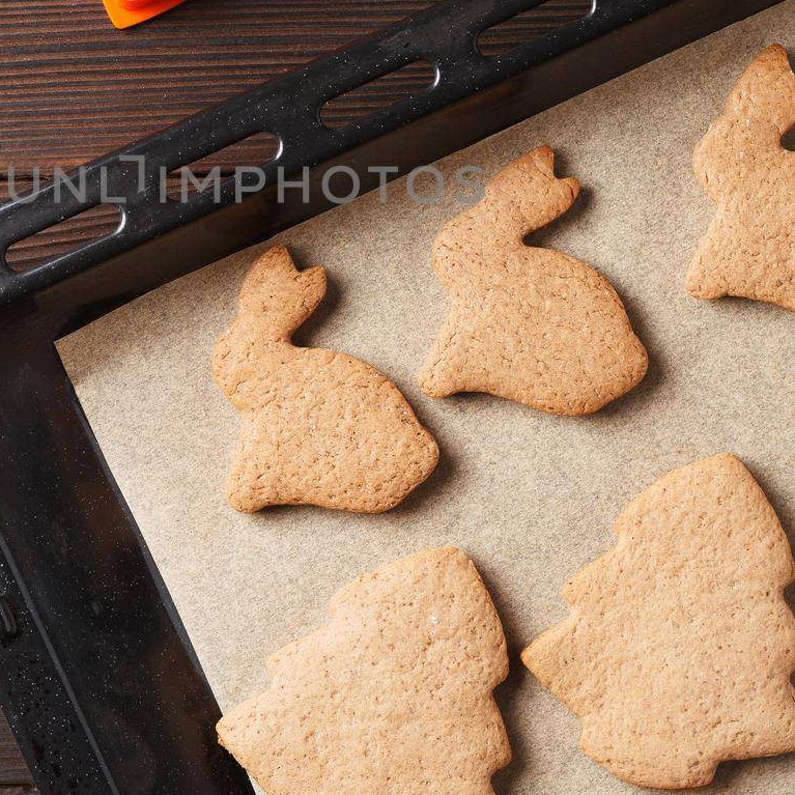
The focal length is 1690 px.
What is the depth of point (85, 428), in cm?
46.1
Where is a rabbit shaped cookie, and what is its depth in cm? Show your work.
Position in the image: (529, 304)
Edge pixels: (488, 181), (565, 414)
Apparent span = sqrt((565 - 488)**2 + (414 - 181)**2) = 245 px
Actual span ~ 6.6 cm
Distance = focal length * actual span / apparent span = 1690 * 6.6 / 245 = 45.5 cm
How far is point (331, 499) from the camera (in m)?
0.454
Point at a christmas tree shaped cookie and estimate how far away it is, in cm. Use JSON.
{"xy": [385, 723], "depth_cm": 45.0}
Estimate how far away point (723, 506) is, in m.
0.453
